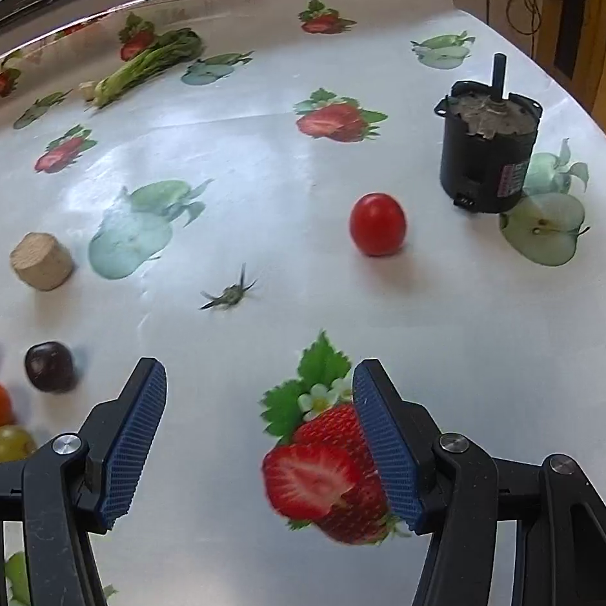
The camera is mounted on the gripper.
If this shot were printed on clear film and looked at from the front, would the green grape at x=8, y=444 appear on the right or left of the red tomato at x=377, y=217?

left

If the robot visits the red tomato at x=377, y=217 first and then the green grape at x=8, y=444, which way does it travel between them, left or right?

left

